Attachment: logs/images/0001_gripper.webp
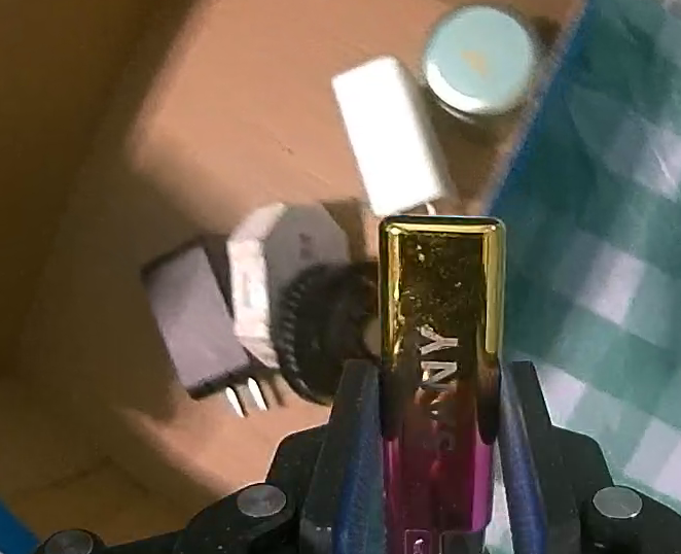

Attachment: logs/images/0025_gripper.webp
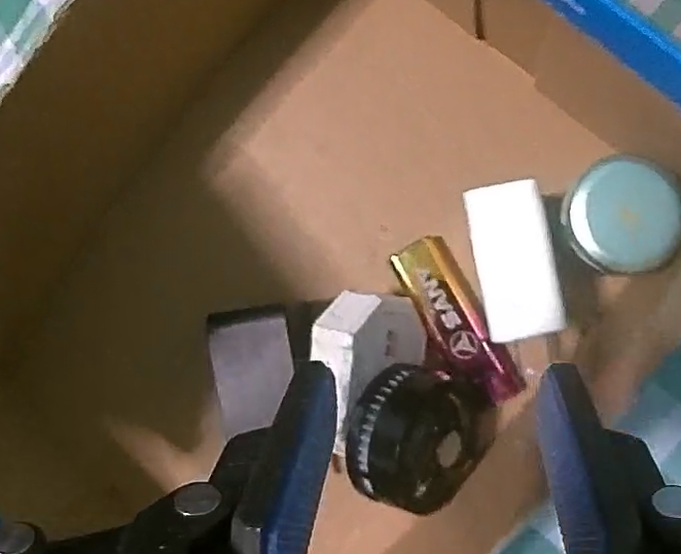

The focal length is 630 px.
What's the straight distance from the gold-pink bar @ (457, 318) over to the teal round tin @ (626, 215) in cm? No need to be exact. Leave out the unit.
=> 9
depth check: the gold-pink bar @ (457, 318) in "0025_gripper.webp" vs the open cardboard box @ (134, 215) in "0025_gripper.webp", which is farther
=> open cardboard box
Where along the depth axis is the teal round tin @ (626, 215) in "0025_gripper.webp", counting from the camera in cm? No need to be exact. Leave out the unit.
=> 21
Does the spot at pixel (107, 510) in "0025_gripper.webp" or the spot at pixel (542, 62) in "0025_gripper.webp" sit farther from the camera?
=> spot at pixel (107, 510) in "0025_gripper.webp"
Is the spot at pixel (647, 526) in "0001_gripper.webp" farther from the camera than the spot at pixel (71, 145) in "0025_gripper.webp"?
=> no
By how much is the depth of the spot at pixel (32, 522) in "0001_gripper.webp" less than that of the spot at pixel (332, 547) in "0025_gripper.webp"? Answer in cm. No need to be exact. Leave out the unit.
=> 4
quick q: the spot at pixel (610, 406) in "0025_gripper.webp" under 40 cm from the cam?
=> yes
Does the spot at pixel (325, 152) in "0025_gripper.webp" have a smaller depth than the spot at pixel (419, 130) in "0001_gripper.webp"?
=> no
